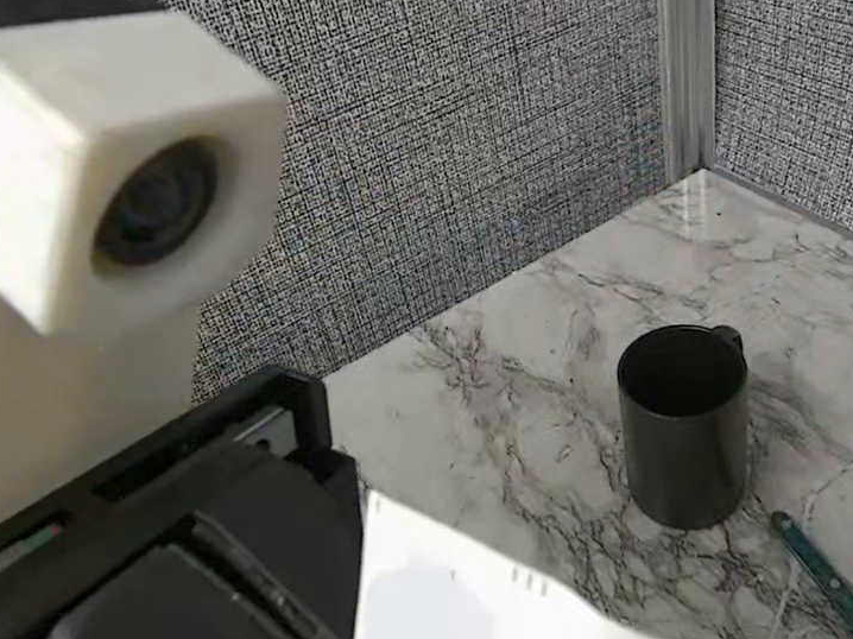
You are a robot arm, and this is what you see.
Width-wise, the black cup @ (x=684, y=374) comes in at 7.6 cm.
